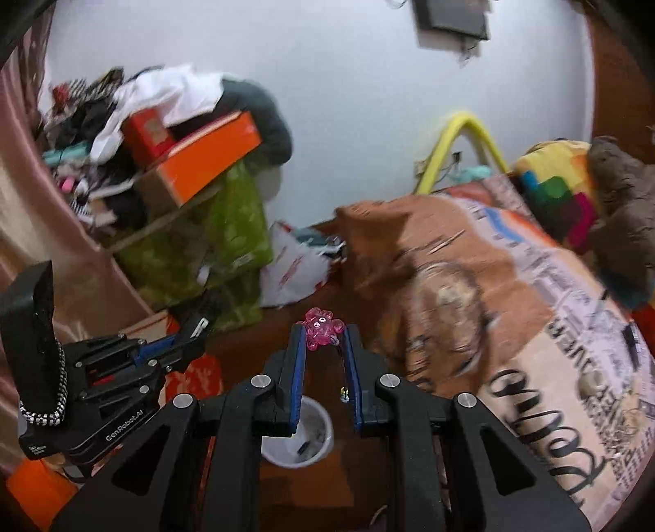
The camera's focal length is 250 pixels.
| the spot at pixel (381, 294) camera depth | 426 mm |
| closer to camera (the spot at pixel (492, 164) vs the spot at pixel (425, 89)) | the spot at pixel (425, 89) |
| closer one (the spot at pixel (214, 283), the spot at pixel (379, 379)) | the spot at pixel (379, 379) |
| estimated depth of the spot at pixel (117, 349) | 145 mm |
